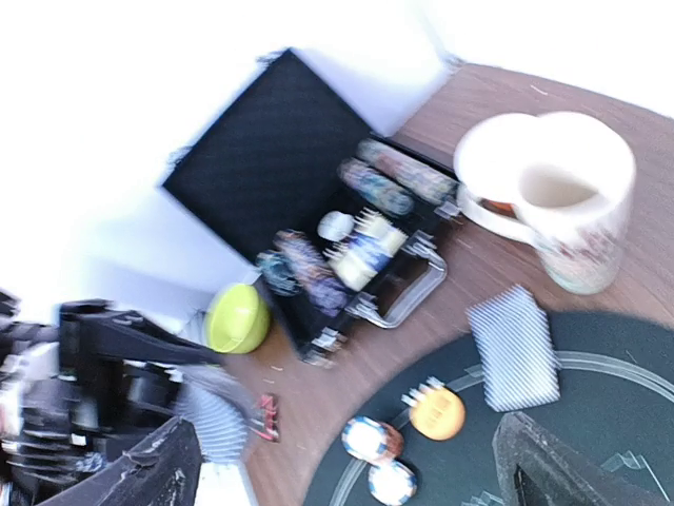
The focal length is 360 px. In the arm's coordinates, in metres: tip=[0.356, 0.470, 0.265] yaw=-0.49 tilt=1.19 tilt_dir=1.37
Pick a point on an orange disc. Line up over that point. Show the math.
Orange disc: pixel (438, 413)
Where the gripper would land: (513, 462)
Error right in the picture ≈ -0.062 m
Error up in the picture ≈ 0.061 m
Picture right, in the arm's axes = (cos(yaw), sin(yaw)) = (cos(-0.49), sin(-0.49)) = (0.882, -0.471)
Picture up, in the arm's axes = (-sin(yaw), cos(yaw)) = (0.471, 0.882)
Move = error right × picture right + error up × picture up = -0.062 × (0.882, -0.471) + 0.061 × (0.471, 0.882) = (-0.026, 0.083) m
Goal = tip + move = (0.356, 0.470) + (-0.026, 0.083) = (0.330, 0.553) m
Distance to move = √((-0.026)² + 0.083²) = 0.087 m
Already lined up (within 0.02 m)? 0.087 ≥ 0.02, so no
